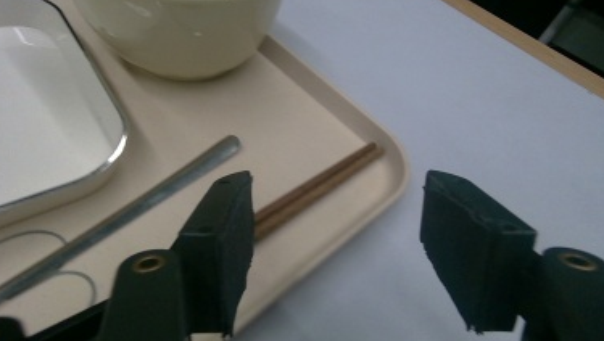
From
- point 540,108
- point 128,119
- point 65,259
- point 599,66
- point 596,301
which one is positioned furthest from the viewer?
point 599,66

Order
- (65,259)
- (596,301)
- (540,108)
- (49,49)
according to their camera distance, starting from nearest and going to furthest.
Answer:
(596,301) → (65,259) → (49,49) → (540,108)

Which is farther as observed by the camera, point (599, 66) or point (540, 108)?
point (599, 66)

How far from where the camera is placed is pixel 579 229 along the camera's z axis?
0.204 m

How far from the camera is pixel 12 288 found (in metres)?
0.128

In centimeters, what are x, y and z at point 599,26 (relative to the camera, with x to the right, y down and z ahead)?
(109.2, -52.8, 126.5)

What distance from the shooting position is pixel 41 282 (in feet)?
0.431

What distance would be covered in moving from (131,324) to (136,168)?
130mm

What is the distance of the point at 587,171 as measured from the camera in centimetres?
24.0

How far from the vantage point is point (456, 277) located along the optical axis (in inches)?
3.13

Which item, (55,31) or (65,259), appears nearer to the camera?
(65,259)

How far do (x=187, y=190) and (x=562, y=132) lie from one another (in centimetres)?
27.5

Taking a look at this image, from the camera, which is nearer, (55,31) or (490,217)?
(490,217)

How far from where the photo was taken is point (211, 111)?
0.202m

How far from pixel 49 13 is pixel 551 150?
35.5 cm

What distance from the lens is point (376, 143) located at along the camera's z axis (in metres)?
0.205

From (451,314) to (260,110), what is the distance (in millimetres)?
148

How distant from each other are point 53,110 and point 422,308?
0.677 ft

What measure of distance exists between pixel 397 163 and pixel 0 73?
221 mm

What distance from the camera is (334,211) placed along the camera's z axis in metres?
0.176

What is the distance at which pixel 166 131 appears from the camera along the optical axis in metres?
0.188

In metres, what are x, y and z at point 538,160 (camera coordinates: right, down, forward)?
(0.163, -0.007, 0.237)

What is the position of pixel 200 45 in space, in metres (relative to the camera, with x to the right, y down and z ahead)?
(-0.051, -0.062, 0.176)
